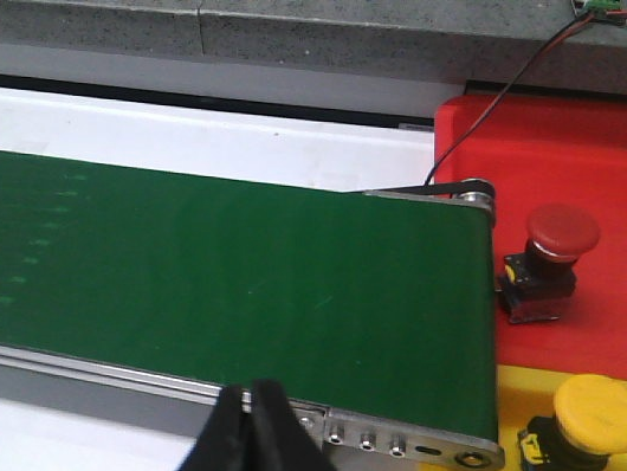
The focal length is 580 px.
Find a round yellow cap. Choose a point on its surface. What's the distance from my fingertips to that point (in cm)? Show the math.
Where the fingertips would meet: pixel (259, 430), depth ~ 11.7 cm
Round yellow cap: pixel (592, 401), depth ~ 26.1 cm
Ahead = object depth - fingertip depth = 26.1 - 11.7 = 14.4 cm
Right of the fingertips ~ 15.1 cm
Down from the fingertips ~ 2.6 cm
Straight-line distance = sqrt(ahead**2 + right**2 + down**2) = sqrt(14.4**2 + 15.1**2 + 2.6**2) = 21.0 cm
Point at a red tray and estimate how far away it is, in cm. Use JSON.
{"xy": [547, 150], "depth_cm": 47.9}
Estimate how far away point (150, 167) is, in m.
0.503
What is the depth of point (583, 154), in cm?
47.4
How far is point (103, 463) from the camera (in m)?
0.338
